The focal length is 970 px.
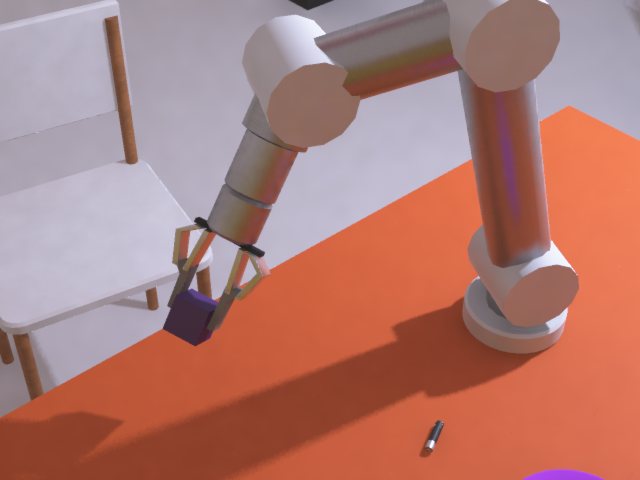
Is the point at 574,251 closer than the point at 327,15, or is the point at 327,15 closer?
the point at 574,251

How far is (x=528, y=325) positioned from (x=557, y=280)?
0.077m

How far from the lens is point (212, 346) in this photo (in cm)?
129.2

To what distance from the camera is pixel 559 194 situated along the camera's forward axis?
1.554m

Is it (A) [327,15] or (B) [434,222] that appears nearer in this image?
(B) [434,222]

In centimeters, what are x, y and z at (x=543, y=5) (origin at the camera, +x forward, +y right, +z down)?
(95.7, 22.1, -23.2)

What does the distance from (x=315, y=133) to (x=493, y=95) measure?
0.645 ft

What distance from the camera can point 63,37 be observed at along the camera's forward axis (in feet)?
6.440

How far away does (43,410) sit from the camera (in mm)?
1206

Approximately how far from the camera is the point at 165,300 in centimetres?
253.2

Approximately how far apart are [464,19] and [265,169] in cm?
27.3

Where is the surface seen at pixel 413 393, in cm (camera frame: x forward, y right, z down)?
(122.9, 11.9, 19.5)

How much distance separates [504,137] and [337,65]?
206 mm

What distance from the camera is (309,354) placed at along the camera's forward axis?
1.281 m

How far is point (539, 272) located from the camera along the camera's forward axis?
1203mm

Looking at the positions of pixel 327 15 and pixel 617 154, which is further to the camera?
pixel 327 15

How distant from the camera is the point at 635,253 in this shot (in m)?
1.442

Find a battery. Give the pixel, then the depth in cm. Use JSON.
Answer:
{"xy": [434, 436], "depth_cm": 116.3}
